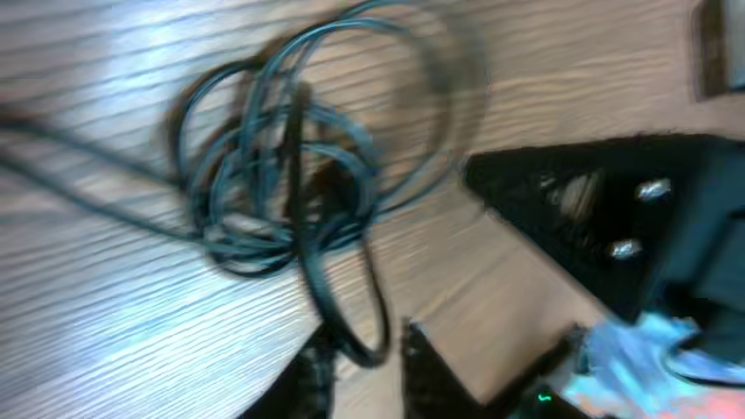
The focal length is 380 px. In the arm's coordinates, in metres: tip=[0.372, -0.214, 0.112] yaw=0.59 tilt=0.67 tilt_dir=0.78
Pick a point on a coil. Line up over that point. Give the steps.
Coil: pixel (279, 175)
Spot straight below the gripper: (223, 214)
Gap right in the picture: about 0.029 m
Gap up in the picture: about 0.016 m
Picture right, in the arm's axes = (cos(yaw), sin(yaw)) = (cos(0.59), sin(0.59)) = (0.831, 0.556)
Picture up, in the arm's axes = (-sin(yaw), cos(yaw)) = (-0.556, 0.831)
Move = gap right * picture right + gap up * picture up = 0.029 * (0.831, 0.556) + 0.016 * (-0.556, 0.831) = (0.015, 0.029) m
Goal = tip + move = (0.372, -0.214) + (0.015, 0.029) = (0.387, -0.185) m
Distance to move = sqrt(0.015^2 + 0.029^2) = 0.033 m
Lined up already (within 0.02 m)? 0.033 >= 0.02, so no
